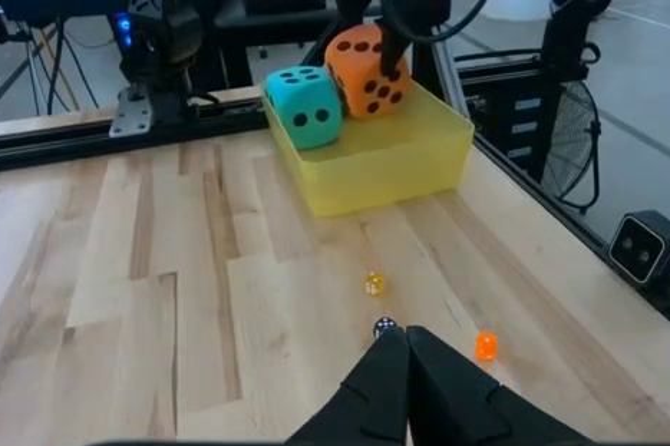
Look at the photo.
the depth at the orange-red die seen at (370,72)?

538 mm

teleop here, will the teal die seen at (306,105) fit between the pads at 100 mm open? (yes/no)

yes

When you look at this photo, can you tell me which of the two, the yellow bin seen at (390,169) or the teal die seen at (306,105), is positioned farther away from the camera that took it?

the teal die

